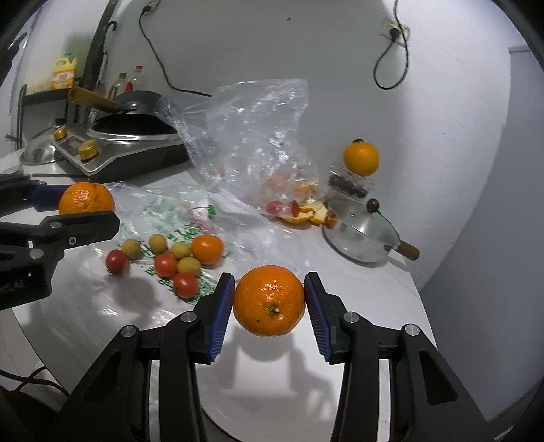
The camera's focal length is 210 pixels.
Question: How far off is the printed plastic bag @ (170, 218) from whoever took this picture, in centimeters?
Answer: 29.6

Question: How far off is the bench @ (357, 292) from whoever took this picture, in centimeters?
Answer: 29.3

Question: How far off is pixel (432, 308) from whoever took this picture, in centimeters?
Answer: 41.4

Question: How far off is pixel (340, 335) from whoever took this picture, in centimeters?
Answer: 6.8

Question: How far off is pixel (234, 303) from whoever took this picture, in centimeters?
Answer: 11.1

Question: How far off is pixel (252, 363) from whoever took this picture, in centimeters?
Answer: 15.7

